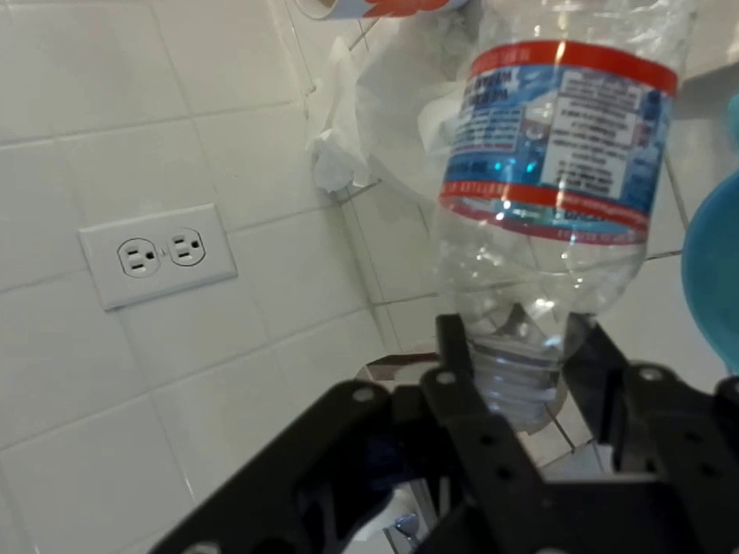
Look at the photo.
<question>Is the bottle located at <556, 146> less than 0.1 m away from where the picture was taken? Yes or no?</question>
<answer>No.</answer>
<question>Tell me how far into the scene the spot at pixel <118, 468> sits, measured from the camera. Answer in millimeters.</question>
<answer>458 mm from the camera.</answer>
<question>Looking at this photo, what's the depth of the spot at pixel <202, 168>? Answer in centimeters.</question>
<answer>Approximately 52.6 cm.</answer>
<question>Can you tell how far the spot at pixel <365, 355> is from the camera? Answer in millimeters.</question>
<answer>574 mm, roughly.</answer>
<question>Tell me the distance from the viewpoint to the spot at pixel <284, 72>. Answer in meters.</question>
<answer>Roughly 0.578 m.</answer>
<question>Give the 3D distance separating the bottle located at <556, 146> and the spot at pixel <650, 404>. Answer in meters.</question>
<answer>It's about 0.063 m.</answer>
